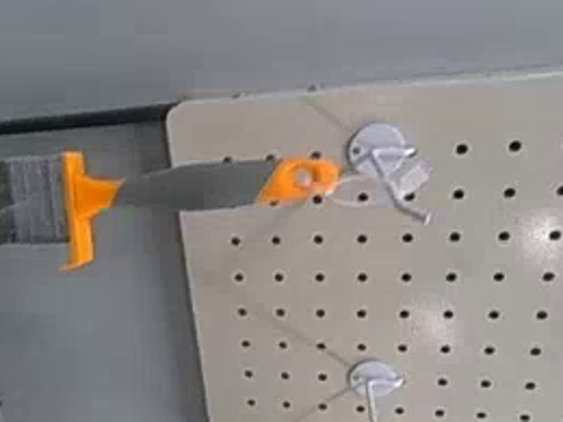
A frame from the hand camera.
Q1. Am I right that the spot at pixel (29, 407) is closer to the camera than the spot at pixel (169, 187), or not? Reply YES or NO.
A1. NO

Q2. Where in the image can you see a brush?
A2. (133, 189)

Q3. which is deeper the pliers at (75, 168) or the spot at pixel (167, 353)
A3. Not in the image

